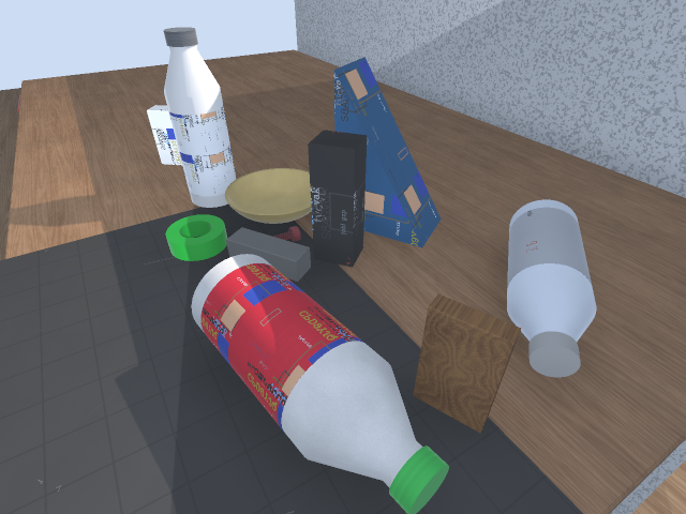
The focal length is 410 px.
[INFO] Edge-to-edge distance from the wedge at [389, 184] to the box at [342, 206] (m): 0.031
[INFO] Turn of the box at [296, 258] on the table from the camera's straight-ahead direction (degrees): 64
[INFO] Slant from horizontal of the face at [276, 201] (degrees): 0
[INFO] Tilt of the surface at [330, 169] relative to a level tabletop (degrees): 90
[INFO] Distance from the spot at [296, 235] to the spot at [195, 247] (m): 0.099
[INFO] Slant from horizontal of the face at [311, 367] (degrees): 21
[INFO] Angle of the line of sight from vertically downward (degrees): 53
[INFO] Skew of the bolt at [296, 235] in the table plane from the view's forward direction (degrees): 62
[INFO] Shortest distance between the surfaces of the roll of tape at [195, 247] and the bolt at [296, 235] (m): 0.043
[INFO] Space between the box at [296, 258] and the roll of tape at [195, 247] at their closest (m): 0.017
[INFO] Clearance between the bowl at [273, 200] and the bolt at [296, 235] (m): 0.010
